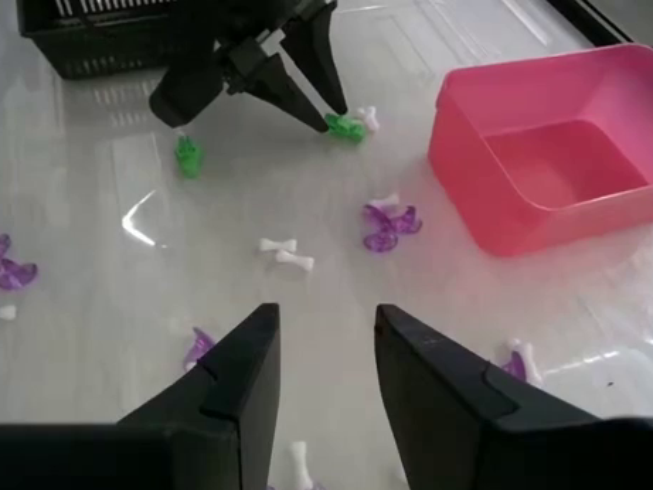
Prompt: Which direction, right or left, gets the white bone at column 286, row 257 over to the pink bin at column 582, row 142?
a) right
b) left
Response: a

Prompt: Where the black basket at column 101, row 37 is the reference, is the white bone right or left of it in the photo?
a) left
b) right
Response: b

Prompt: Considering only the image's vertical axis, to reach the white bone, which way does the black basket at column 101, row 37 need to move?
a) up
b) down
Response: b

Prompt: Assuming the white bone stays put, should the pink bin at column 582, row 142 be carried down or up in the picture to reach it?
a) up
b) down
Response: b

